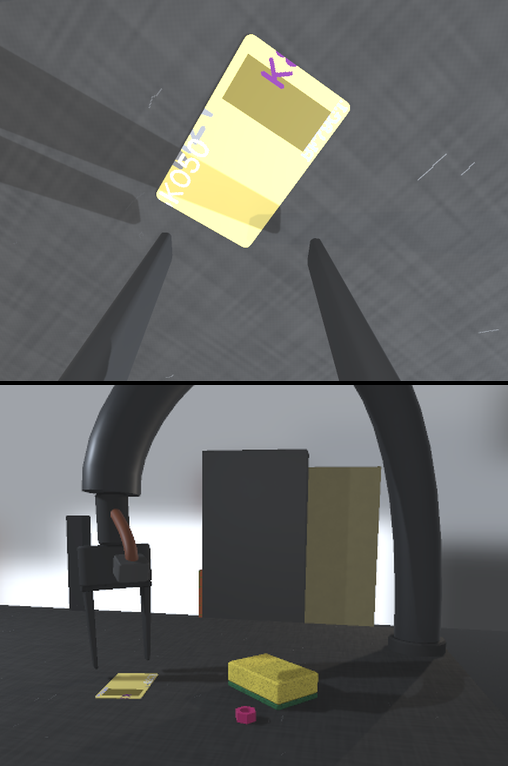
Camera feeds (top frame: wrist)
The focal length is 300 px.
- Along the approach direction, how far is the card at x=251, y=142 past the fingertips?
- 2 centimetres from the fingertips.
